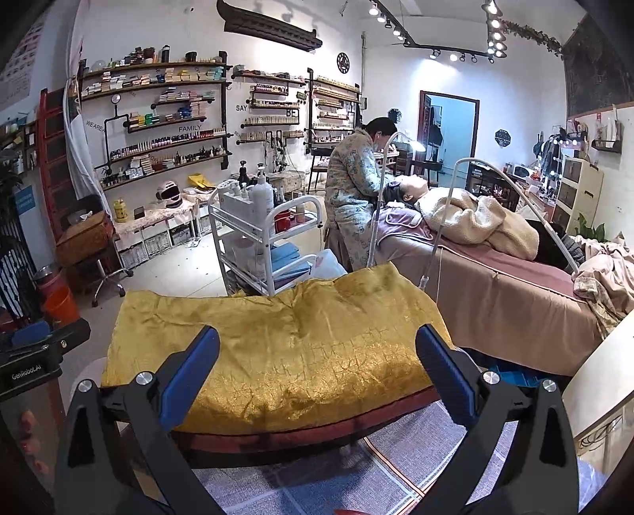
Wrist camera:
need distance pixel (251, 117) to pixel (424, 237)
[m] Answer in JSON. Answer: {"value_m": 2.85}
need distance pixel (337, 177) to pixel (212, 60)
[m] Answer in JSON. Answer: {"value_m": 2.20}
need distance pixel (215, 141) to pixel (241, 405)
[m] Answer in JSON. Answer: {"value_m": 2.94}
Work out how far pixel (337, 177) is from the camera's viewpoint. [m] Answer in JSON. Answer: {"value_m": 1.39}
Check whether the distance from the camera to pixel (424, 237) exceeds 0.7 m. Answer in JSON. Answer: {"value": true}
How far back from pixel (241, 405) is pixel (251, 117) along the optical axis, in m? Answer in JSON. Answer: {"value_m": 2.57}
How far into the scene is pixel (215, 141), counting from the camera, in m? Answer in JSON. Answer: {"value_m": 2.49}
